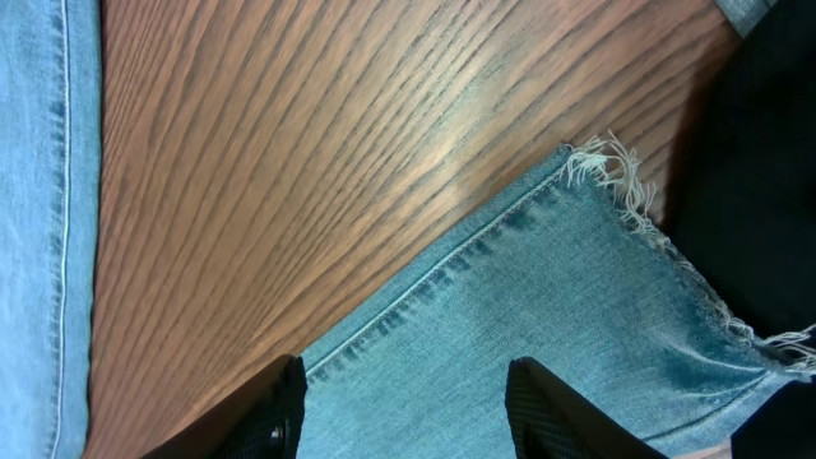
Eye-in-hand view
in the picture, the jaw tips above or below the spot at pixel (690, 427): above
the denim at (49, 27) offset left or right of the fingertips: left by 18.8 cm
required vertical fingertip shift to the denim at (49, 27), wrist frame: up by 7.7 cm
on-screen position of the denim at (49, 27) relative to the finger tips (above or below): above
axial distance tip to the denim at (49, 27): 16.7 cm
